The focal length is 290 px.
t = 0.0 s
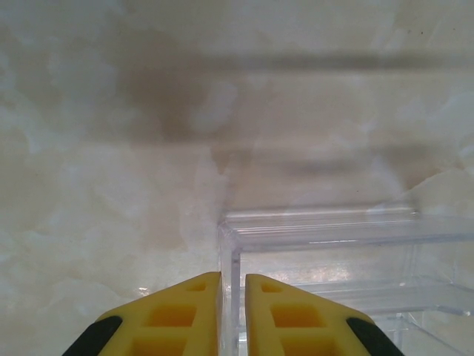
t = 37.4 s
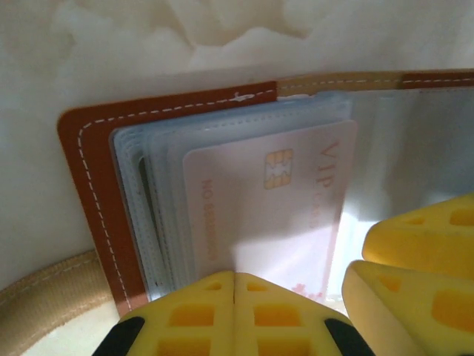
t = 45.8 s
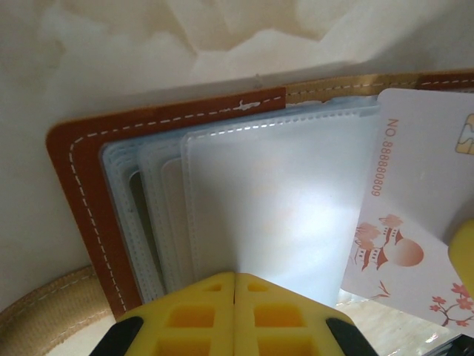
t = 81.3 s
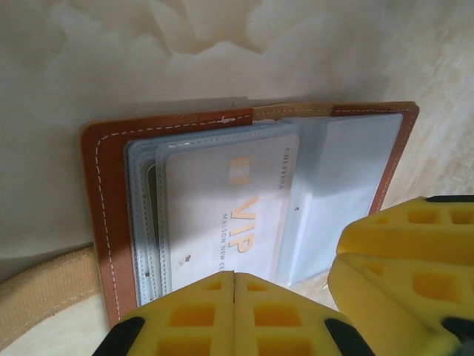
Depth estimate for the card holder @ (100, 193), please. around 0.084m
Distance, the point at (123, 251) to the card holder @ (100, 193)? around 0.024m
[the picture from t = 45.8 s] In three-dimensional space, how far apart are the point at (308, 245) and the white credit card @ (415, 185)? around 0.038m
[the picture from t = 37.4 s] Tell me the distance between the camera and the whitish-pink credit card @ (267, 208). around 0.090m
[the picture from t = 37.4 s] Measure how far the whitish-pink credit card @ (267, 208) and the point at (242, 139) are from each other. around 0.024m
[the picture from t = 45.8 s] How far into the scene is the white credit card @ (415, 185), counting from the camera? around 0.089m
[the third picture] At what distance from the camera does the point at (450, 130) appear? around 0.080m
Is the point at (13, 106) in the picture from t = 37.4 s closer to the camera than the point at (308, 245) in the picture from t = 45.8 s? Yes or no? yes
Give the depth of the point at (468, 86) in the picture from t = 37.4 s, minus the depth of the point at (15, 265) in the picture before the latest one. 0.034m
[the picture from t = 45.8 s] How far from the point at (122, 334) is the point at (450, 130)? around 0.097m
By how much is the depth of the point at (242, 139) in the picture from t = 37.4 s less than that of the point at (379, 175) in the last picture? 0.078m
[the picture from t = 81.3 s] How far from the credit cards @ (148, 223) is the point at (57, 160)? around 0.033m
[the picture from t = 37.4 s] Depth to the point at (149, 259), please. around 0.086m
